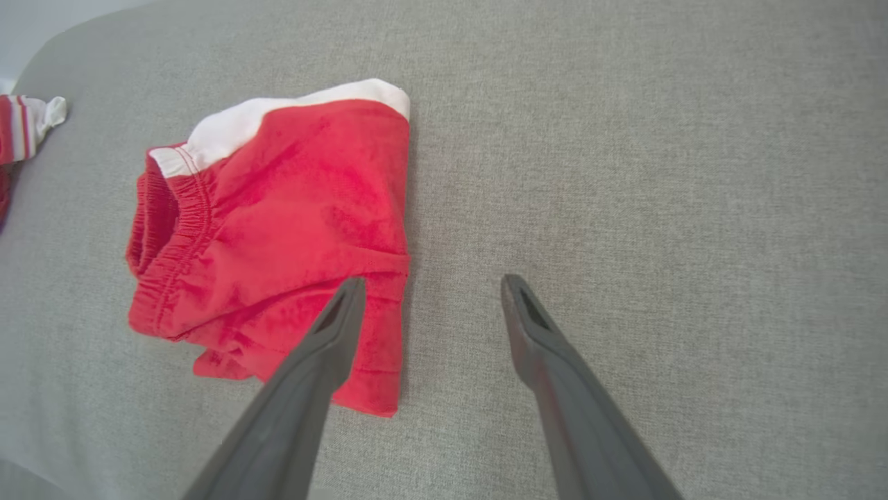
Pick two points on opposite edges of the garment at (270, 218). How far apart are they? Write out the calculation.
Actual span: about 14.6 cm
Edges: (258, 377), (280, 99)
Apparent span = sqrt((280 - 258)^2 + (377 - 99)^2) = 279 px
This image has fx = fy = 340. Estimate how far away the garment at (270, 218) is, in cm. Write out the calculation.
Depth = focal length * actual span / apparent span = 340 * 14.6 / 279 = 17.8 cm
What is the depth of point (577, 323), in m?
0.167
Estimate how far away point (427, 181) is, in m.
0.197
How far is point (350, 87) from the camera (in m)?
0.177
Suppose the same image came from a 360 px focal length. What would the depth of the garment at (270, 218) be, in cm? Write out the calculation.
Depth = focal length * actual span / apparent span = 360 * 14.6 / 279 = 18.8 cm
